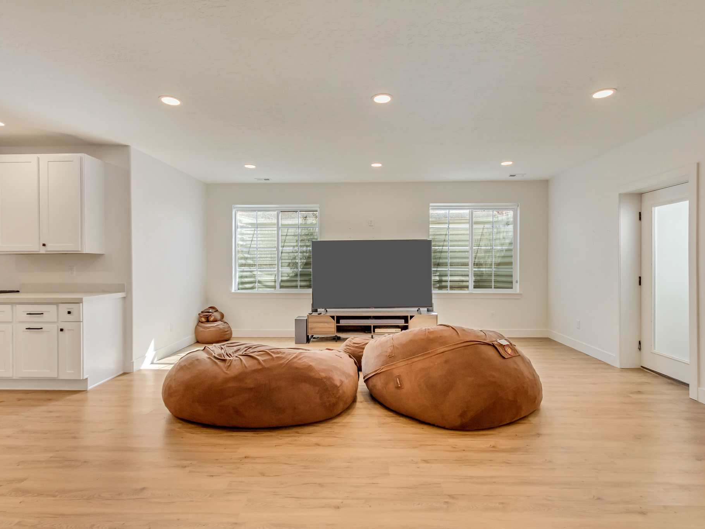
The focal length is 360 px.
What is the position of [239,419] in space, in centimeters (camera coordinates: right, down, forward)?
(-79, 109, 252)

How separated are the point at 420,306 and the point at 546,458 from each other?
3.52 metres

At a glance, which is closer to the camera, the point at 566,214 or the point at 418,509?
the point at 418,509

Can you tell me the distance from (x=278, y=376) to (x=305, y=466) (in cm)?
67

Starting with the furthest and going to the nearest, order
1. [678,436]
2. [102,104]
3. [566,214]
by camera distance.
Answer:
1. [566,214]
2. [102,104]
3. [678,436]

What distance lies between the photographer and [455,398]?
2.47 metres

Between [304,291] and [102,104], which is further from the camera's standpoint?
[304,291]

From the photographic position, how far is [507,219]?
5858mm

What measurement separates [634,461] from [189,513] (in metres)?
2.45

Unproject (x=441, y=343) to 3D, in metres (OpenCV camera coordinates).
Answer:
(0.68, 0.60, 2.71)

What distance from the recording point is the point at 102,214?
3.94m

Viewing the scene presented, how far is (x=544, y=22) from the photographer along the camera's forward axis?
1.89m

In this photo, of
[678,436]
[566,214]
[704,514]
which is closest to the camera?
[704,514]

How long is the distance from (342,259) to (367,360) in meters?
2.63

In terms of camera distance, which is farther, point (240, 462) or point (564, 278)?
point (564, 278)

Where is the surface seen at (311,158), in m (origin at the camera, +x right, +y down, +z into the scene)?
(-0.51, -1.32, 4.46)

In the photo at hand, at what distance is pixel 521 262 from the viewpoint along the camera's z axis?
18.8 feet

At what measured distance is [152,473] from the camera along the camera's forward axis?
6.59 ft

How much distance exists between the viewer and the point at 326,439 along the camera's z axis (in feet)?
7.86

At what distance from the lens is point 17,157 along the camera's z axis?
3657mm

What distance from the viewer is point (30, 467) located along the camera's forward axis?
2.09 metres

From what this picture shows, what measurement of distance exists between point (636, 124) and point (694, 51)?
4.43 feet

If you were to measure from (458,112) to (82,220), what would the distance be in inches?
150
